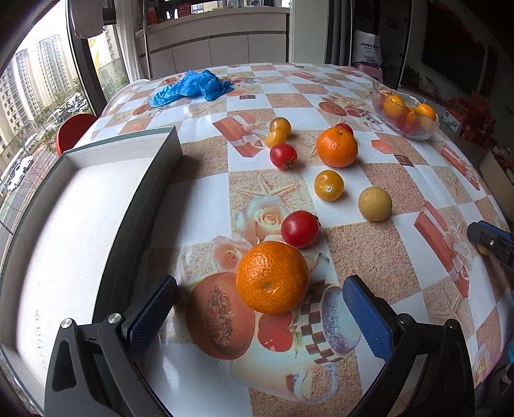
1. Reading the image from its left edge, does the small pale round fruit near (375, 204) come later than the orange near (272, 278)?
yes
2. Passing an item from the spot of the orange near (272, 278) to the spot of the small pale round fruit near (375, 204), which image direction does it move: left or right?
right
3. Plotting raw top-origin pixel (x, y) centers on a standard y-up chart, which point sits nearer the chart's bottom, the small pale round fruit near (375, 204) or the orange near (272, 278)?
the small pale round fruit
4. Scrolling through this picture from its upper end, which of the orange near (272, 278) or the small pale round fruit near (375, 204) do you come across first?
the small pale round fruit
